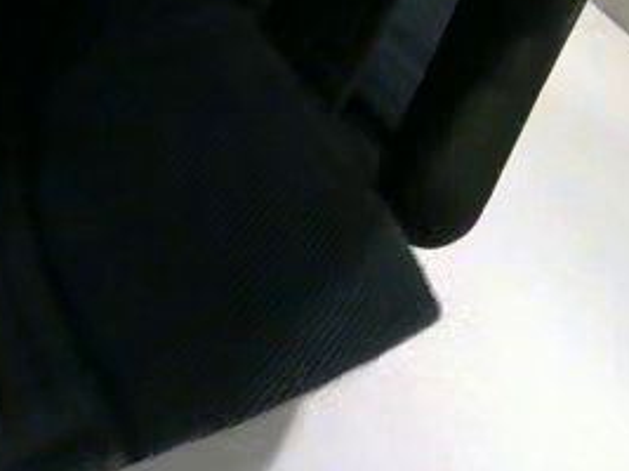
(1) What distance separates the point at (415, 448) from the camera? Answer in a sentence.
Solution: Its depth is about 16.9 cm.
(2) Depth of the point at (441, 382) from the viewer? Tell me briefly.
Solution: Roughly 18.9 cm from the viewpoint.
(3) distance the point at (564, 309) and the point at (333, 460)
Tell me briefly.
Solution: Best guess: 11.5 cm.
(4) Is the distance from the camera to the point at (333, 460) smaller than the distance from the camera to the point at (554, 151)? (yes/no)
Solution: yes
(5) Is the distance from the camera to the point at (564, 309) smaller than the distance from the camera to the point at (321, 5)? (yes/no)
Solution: no
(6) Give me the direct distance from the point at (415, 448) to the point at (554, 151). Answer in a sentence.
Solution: It comes to 18.7 cm.
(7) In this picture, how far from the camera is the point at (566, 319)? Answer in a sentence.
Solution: It's about 24.6 cm away.
